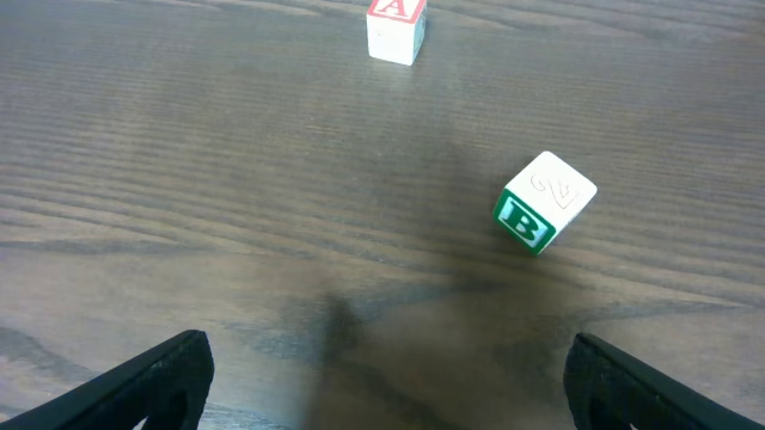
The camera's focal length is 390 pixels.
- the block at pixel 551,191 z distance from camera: 6.8 inches
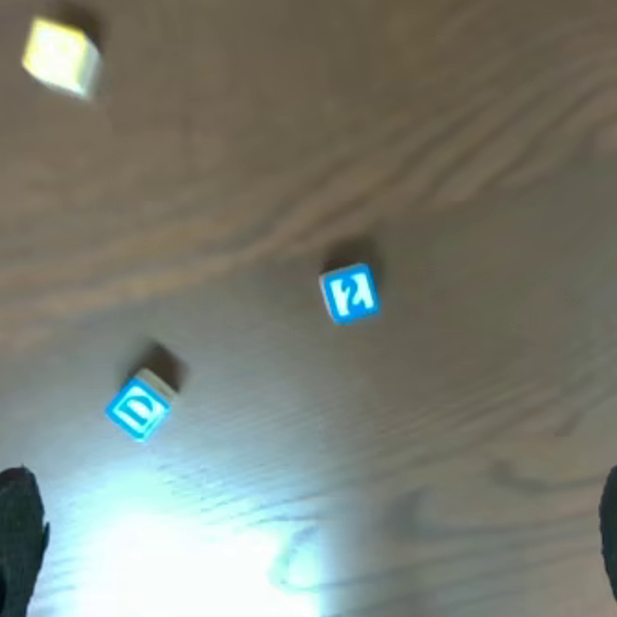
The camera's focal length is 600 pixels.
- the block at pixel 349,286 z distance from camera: 14.5 inches
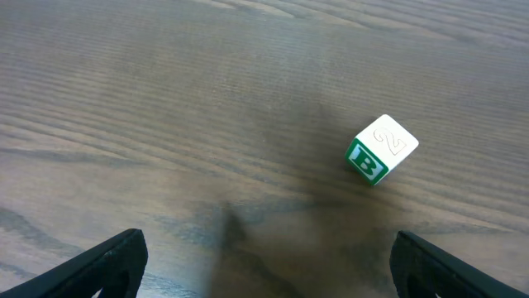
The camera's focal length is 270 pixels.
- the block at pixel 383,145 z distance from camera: 6.8 inches
